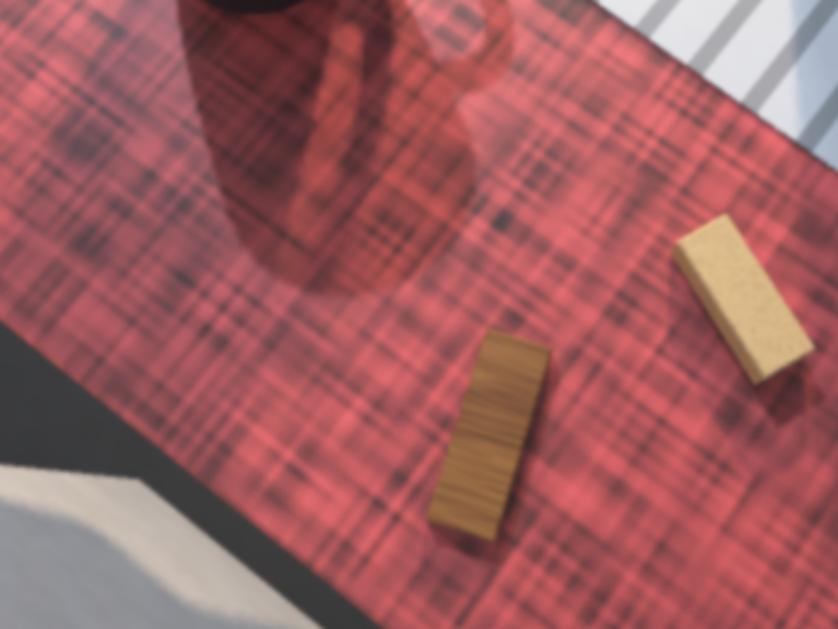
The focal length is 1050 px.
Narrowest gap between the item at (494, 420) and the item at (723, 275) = 54 millimeters
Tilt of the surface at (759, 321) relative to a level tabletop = 0°
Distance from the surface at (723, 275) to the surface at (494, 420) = 90 millimeters
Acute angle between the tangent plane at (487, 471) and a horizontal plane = 0°
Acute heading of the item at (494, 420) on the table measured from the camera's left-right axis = 72°
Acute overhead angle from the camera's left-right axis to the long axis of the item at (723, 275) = 61°
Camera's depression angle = 79°
